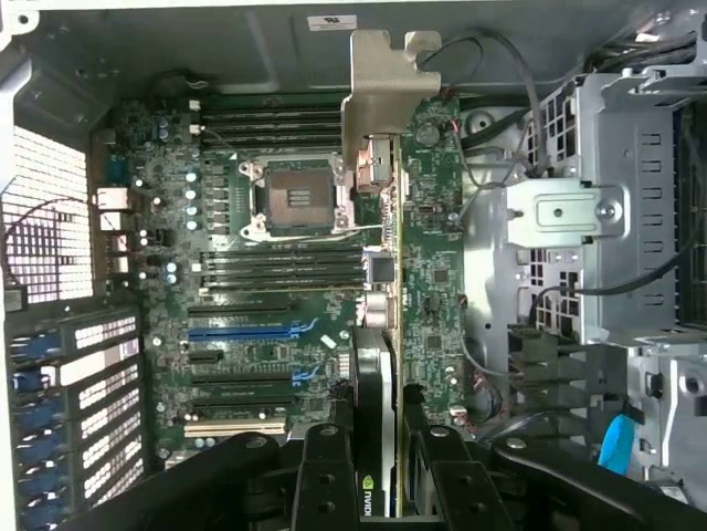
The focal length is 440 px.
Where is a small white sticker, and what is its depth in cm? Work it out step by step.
Position in the image: (333, 22)
Opposite edges: (307, 24), (356, 22)
Size in the image = √((356 − 307)² + (24 − 22)²) = 49 px
True size ≈ 3.1 cm
Distance from the camera = focal length × true size / size in the image = 440 × 3.1 / 49 = 27.8 cm
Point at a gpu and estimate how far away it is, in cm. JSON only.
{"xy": [376, 377], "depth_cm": 13.3}
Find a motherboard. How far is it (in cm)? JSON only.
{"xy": [277, 288], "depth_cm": 38.0}
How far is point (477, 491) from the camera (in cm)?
8.0
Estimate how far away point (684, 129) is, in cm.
30.1
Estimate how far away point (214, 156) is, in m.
0.38
